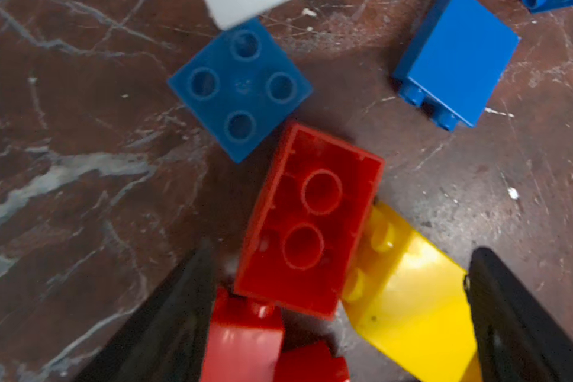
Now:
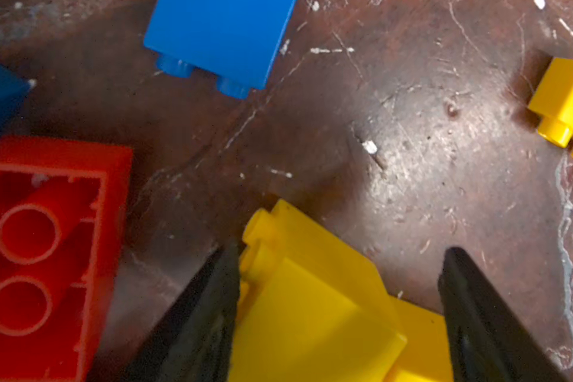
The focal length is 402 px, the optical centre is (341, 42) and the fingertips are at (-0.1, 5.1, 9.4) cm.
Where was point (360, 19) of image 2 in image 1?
[520, 95]
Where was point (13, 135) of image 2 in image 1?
[299, 117]
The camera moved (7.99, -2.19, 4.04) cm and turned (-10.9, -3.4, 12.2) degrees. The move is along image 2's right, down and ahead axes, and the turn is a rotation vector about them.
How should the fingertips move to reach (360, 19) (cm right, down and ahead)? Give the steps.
Same point in image 1: (520, 95)
Lens distortion: small
Without the rotation = (520, 95) rotated by (10.9, 3.4, -12.2) degrees = (549, -24)
Parallax in x = 549 - 360 = 189 px
Pixels from centre = 549 - 341 = 208 px
Depth = (focal length * move right - pixels from centre * move ahead) / parallax = (402 * 7.99 - 208 * 4.04) / 189 = (3211.98 - 840.32) / 189 = 2371.66 / 189 = 12.5 cm
Right of the camera = (x - centre x) * depth / focal length = (360 - 341) * 12.5 / 402 = 0.6 cm
Down from the camera = (y - centre y) * depth / focal length = (19 - 42) * 12.5 / 402 = -0.7 cm
Offset = (right, down, depth) - fingertips = (0.6, -0.7, 12.5) - (-0.1, 5.1, 9.4) = (0.7, -5.8, 3.1) cm
If I closed now, would that point be between the fingertips? no
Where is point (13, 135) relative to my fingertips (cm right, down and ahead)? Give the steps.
Same point in image 1: (299, 117)
Lens distortion: small
Without the rotation = (299, 117) rotated by (10.9, 3.4, -12.2) degrees = (332, 45)
Parallax in x = 332 - 13 = 319 px
Pixels from centre = 332 - 341 = -9 px
Depth = (focal length * move right - pixels from centre * move ahead) / parallax = (402 * 7.99 - (-9) * 4.04) / 319 = (3211.98 - (-36.36)) / 319 = 3248.34 / 319 = 10.2 cm
Right of the camera ~ -8.4 cm
Down from the camera ~ 2.2 cm
Offset = (right, down, depth) - fingertips = (-8.4, 2.2, 10.2) - (-0.1, 5.1, 9.4) = (-8.3, -2.9, 0.8) cm
If I closed now, would that point be between the fingertips? no
